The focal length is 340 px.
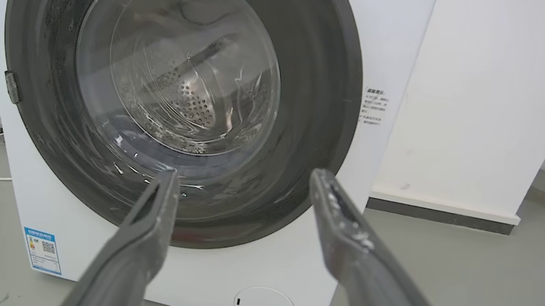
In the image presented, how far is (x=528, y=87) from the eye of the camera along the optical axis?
3.221 feet

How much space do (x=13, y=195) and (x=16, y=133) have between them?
555 millimetres

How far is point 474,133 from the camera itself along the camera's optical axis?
3.444 ft

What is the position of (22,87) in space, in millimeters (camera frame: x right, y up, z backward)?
(-372, 99, -468)

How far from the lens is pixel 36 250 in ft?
2.115

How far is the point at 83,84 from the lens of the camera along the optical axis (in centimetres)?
48.8

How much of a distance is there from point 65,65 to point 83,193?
0.662 feet

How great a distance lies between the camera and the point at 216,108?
1.712 feet

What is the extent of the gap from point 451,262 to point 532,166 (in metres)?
0.385

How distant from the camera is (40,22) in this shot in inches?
17.18

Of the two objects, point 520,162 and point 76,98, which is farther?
point 520,162

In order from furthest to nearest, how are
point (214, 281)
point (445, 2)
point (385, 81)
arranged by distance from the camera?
point (445, 2) → point (214, 281) → point (385, 81)

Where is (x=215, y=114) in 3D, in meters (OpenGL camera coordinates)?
(-0.090, 0.061, -0.526)

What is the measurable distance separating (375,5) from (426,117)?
719 millimetres

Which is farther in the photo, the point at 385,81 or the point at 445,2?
the point at 445,2

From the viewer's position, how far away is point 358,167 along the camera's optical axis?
1.620 feet

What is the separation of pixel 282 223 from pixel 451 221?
36.48 inches

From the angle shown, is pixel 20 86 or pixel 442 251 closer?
pixel 20 86

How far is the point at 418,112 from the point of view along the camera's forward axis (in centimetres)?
104.1

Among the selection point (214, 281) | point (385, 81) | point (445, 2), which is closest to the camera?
point (385, 81)

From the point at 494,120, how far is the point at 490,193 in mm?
246

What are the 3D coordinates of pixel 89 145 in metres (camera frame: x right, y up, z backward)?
(-0.288, 0.012, -0.508)

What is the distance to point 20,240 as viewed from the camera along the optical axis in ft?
2.565
